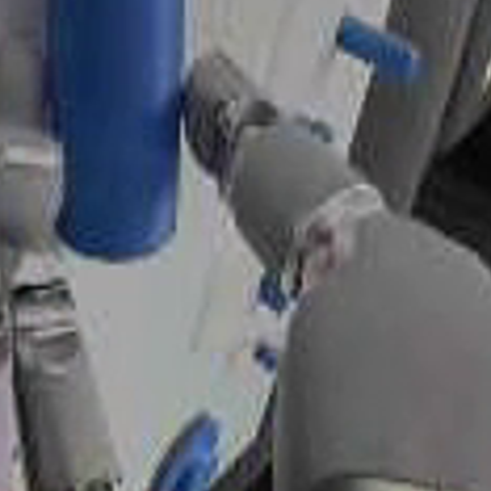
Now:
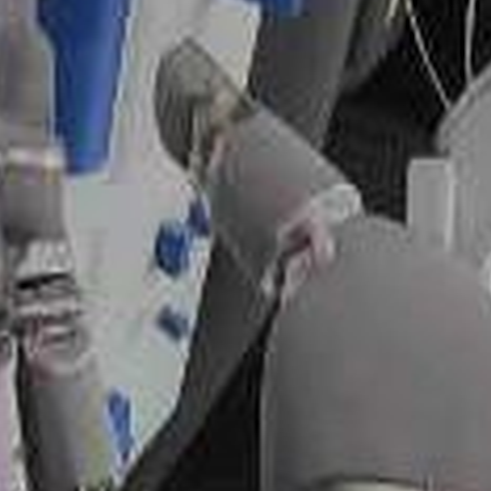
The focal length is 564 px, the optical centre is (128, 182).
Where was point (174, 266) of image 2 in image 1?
[277, 304]
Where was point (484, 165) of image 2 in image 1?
out of view
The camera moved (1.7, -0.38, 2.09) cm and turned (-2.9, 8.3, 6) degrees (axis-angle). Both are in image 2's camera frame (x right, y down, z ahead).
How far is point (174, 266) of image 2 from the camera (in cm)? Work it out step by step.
Match in image 1: (277, 304)
Lens distortion: too large to triangulate
Depth ≈ 29.0 cm
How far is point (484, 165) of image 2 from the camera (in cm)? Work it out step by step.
Match in image 1: out of view, so can't triangulate
Depth ≈ 34.0 cm
